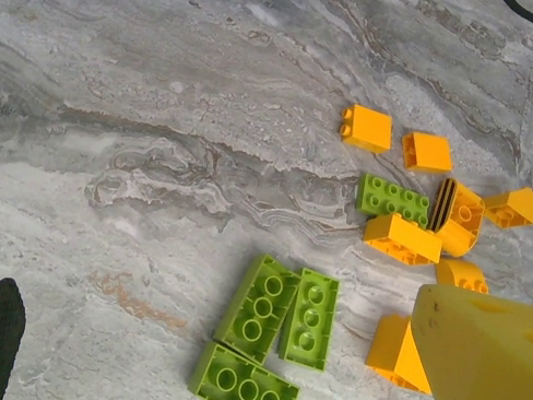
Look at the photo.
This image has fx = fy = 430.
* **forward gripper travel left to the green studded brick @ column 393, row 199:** 23.5 centimetres
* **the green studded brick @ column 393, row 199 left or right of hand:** right
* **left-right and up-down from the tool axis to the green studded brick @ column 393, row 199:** right: 15.1 centimetres, then down: 12.1 centimetres
